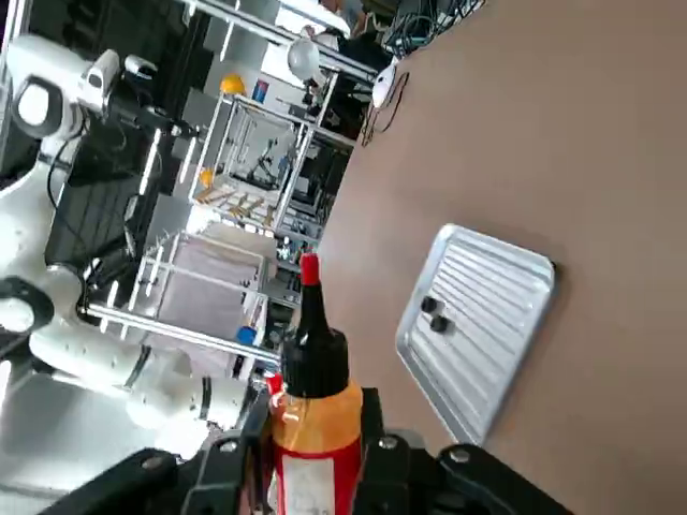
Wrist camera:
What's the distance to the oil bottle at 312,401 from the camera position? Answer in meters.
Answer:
approximately 0.124 meters
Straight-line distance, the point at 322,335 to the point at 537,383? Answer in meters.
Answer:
approximately 0.290 meters
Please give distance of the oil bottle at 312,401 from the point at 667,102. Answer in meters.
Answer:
approximately 0.358 meters
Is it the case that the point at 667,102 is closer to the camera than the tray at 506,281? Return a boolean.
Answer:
true
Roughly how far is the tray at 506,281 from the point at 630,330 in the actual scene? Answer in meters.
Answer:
approximately 0.147 meters
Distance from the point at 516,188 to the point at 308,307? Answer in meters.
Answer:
approximately 0.408 meters
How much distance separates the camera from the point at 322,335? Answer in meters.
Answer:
approximately 0.126 meters
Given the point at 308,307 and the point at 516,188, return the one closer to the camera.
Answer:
the point at 308,307
